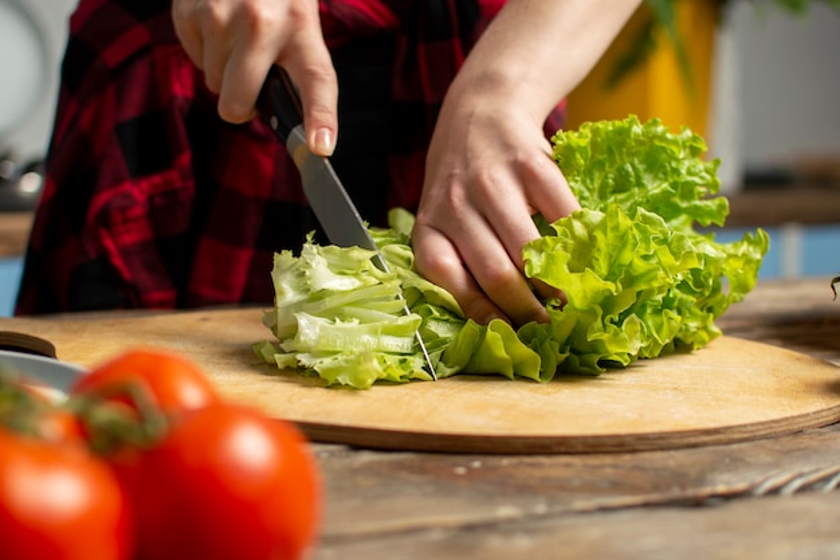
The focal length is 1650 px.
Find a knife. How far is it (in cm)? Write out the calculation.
Location: (321, 177)
Edges: (267, 78), (434, 379)
Span in the image = √((434 − 267)² + (379 − 78)²) = 344 px
Real span ≈ 24.1 cm
Distance from the camera = focal length × real span / span in the image = 1650 × 24.1 / 344 = 115.6 cm
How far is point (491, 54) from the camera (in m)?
1.178
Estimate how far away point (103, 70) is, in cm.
141.6
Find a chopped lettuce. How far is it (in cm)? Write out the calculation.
Location: (577, 254)
Edges: (255, 347), (758, 230)
Span in the image = √((758 − 255)² + (347 − 230)²) = 516 px
Real span ≈ 33.6 cm
Distance from the camera = focal length × real span / span in the image = 1650 × 33.6 / 516 = 107.4 cm
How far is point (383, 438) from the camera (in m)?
0.916
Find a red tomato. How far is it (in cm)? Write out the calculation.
Location: (150, 379)
Edges: (79, 378), (214, 388)
Span in the image = √((214 − 79)² + (388 − 378)²) = 135 px
Real span ≈ 6.1 cm
Distance from the camera = focal length × real span / span in the image = 1650 × 6.1 / 135 = 74.6 cm
